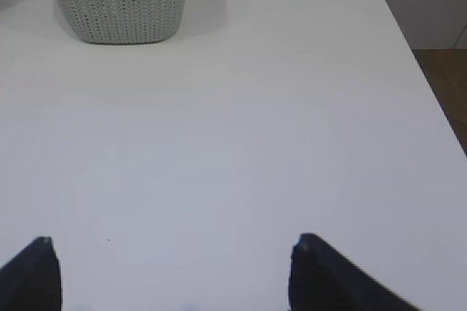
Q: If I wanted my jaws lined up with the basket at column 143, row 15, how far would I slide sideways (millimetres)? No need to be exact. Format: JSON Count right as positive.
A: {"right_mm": -24}
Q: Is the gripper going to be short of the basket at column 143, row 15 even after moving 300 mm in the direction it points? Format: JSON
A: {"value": true}
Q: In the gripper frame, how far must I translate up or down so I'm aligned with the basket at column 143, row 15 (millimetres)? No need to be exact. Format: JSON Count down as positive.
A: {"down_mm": -9}
